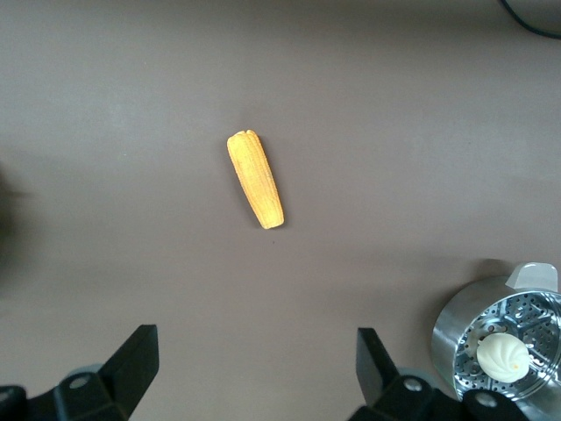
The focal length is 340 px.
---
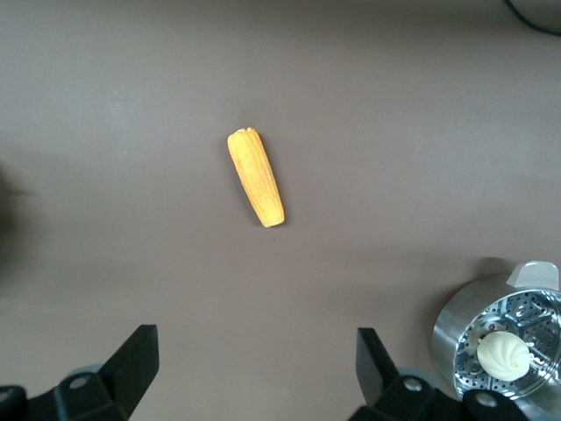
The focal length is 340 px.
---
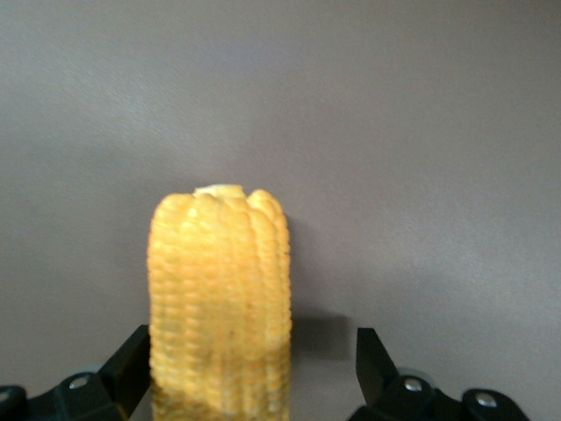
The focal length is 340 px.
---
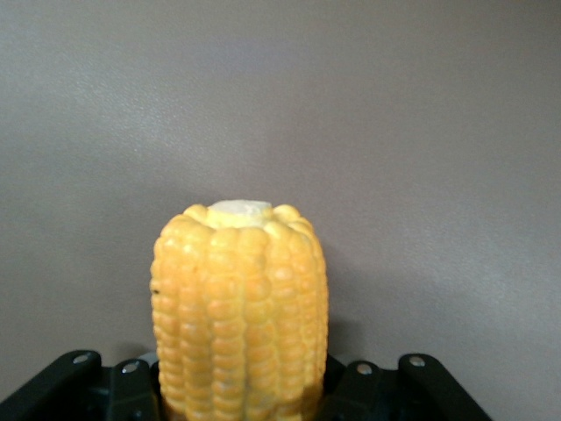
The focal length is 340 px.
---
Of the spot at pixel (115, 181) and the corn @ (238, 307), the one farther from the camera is the spot at pixel (115, 181).
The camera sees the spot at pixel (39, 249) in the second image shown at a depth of 22 inches.
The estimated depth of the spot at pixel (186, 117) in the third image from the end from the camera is 21 inches.
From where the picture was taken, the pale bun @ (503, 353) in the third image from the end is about 21 inches away.
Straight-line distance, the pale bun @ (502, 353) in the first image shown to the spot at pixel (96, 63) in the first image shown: 31 inches.
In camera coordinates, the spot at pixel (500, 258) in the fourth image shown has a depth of 6 inches.
